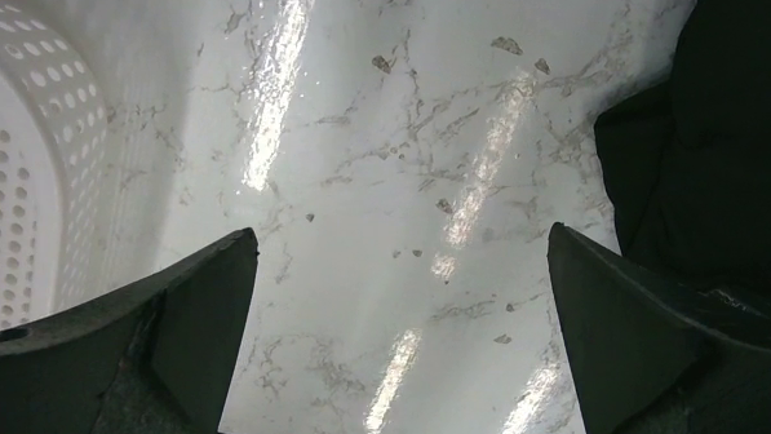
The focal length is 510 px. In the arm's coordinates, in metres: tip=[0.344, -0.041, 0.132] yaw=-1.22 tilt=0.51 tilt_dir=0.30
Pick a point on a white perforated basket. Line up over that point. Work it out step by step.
White perforated basket: pixel (38, 175)
Where the gripper would land: (396, 128)
Offset right in the picture ≈ -0.125 m
Offset up in the picture ≈ 0.011 m, ignoring height (the point only appears below the landing spot because of the viewpoint)
Picture right, in the arm's axes = (cos(yaw), sin(yaw)) = (cos(-1.22), sin(-1.22)) = (0.344, -0.939)
Picture up, in the arm's axes = (-sin(yaw), cos(yaw)) = (0.939, 0.344)
Move = offset right · picture right + offset up · picture up = -0.125 · (0.344, -0.939) + 0.011 · (0.939, 0.344) = (-0.033, 0.121) m
Goal = tip + move = (0.344, -0.041) + (-0.033, 0.121) = (0.311, 0.080) m
Length of the move = √((-0.033)² + 0.121²) = 0.125 m
Lined up to begin with (within 0.02 m)? 0.125 ≥ 0.02, so no
